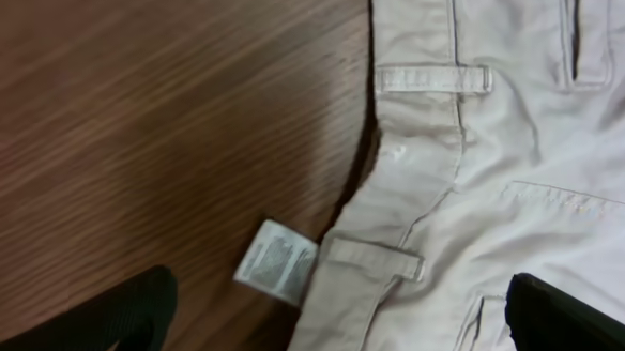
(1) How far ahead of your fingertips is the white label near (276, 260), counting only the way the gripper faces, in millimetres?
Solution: 78 millimetres.
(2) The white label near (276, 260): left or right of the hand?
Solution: Left.
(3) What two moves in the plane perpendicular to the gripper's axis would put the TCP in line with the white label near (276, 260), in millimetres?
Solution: 37 millimetres to the left, 61 millimetres down.
